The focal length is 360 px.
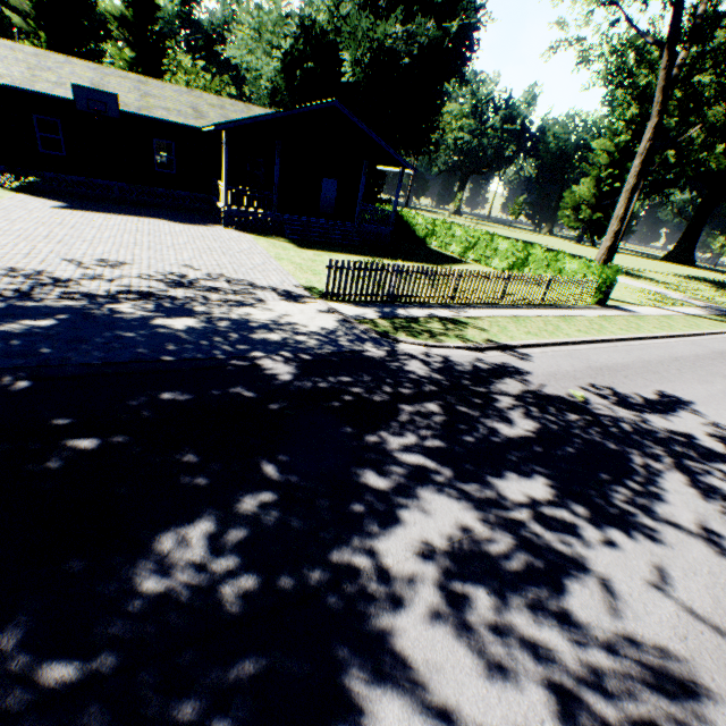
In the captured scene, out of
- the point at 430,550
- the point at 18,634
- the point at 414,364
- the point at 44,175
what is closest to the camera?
the point at 18,634

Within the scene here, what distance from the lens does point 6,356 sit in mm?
5645

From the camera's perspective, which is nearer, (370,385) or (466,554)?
(466,554)

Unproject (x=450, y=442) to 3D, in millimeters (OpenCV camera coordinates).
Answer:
(1381, 1256, 5703)

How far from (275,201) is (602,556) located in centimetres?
2006

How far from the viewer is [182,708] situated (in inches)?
97.9

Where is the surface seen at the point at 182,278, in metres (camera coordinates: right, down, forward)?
(-5.29, -2.47, 10.61)

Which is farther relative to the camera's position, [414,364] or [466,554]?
[414,364]

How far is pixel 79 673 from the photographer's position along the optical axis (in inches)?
101

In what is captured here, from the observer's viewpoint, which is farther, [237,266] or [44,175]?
[44,175]

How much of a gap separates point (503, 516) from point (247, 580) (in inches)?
120

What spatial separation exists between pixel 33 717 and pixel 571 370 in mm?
10585

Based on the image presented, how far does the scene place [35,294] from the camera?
795 cm

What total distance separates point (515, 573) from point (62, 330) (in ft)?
26.5

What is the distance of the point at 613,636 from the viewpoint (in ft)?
11.3

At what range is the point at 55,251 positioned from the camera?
1082cm

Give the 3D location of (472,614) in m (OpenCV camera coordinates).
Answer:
(1.02, 2.35, 3.39)

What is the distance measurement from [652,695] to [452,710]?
181cm

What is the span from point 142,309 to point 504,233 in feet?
198

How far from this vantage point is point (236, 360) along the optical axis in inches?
269

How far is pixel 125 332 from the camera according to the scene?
22.7 feet

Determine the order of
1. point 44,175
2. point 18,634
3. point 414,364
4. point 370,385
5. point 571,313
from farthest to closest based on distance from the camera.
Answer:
point 44,175 > point 571,313 > point 414,364 > point 370,385 > point 18,634

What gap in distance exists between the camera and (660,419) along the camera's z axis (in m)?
7.77
